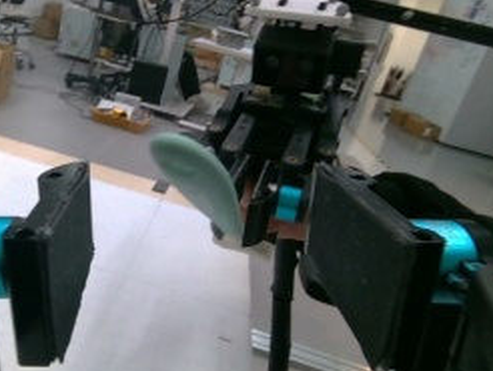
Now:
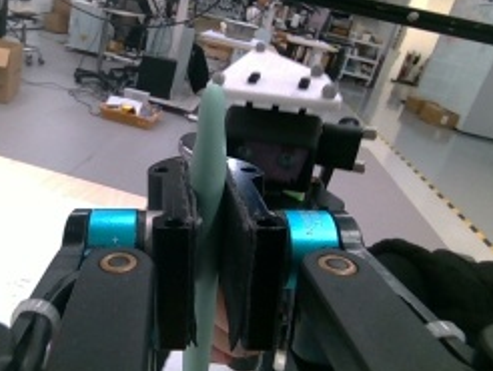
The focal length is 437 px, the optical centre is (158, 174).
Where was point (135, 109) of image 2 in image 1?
[126, 113]
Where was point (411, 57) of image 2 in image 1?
[395, 71]
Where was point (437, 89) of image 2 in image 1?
[420, 102]
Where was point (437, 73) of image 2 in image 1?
[420, 87]
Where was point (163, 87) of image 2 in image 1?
[154, 92]
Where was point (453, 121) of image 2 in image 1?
[436, 133]
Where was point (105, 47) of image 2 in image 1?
[95, 53]
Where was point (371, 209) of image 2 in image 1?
hidden
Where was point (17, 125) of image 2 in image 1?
[8, 126]
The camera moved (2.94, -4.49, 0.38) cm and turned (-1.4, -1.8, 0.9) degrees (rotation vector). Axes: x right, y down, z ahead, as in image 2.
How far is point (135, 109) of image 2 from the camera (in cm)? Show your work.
Same point in image 1: (126, 113)
Lens distortion: small
Corrected for the turn = (126, 113) rotated by (1.4, 1.8, -0.9) degrees = (139, 103)
Shift in y = 103 - 109 = -6 px, too small to triangulate
Depth ≈ 303.8 cm
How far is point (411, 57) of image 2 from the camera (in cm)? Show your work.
Same point in image 1: (395, 71)
Lens distortion: small
Corrected for the turn = (395, 71) rotated by (1.4, 1.8, -0.9) degrees = (413, 54)
Shift in y = 54 - 57 = -3 px, too small to triangulate
Depth ≈ 483.3 cm
